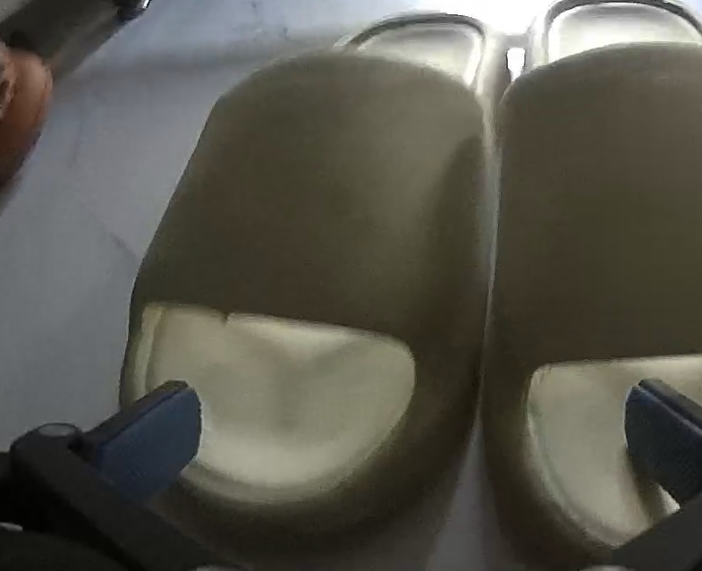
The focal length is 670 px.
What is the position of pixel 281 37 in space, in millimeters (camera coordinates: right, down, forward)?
(-42, -142, 363)

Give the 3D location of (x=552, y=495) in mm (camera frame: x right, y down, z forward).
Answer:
(39, 42, 123)

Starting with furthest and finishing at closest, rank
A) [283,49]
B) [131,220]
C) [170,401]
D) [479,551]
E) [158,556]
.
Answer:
[283,49] > [131,220] > [479,551] > [170,401] > [158,556]

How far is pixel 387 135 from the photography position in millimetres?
168

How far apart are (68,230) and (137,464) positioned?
0.206 meters

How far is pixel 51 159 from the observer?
0.333 meters

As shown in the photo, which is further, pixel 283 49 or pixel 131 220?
pixel 283 49

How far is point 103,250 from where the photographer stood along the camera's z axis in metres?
0.265

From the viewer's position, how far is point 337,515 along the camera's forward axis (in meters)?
0.154

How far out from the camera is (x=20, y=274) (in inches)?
10.62

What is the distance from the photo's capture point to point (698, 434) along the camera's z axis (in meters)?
0.095

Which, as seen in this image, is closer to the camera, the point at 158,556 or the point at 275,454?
the point at 158,556

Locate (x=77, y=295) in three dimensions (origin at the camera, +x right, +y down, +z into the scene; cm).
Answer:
(-11.0, 0.5, 25.1)

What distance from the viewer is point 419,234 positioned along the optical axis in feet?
0.536

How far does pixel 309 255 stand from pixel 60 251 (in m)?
0.164

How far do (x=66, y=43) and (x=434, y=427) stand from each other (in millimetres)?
447

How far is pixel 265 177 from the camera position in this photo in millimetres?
170

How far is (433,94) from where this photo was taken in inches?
6.76

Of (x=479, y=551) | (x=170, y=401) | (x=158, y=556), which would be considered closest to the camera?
(x=158, y=556)

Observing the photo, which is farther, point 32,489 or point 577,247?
point 577,247

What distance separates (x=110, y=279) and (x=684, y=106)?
0.212 meters

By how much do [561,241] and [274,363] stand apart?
3.31 inches

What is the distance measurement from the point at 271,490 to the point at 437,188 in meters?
0.087
